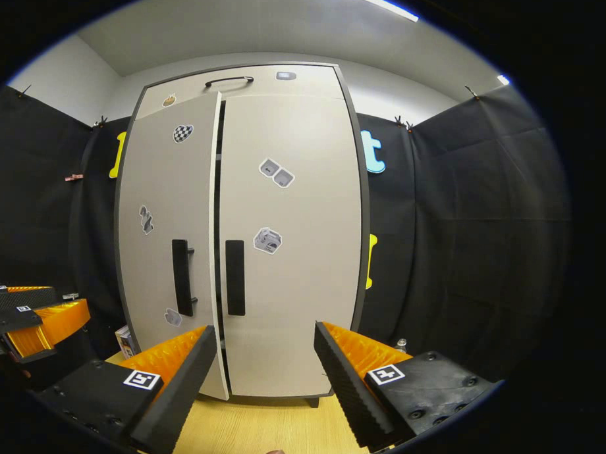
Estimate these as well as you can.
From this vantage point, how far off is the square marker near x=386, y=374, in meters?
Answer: approx. 0.06 m
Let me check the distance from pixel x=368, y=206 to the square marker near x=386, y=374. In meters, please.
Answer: approx. 0.35 m
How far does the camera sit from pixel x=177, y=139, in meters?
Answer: approx. 0.32 m
